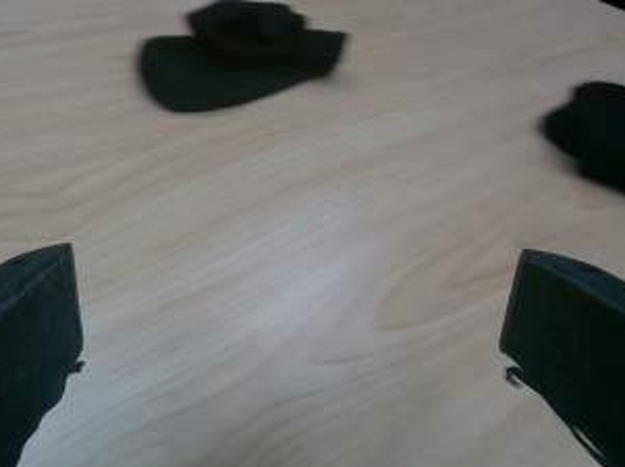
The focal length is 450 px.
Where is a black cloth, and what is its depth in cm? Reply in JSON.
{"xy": [254, 52], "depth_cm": 26.9}
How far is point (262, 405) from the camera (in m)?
0.140
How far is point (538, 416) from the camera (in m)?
0.147
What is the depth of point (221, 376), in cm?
14.5
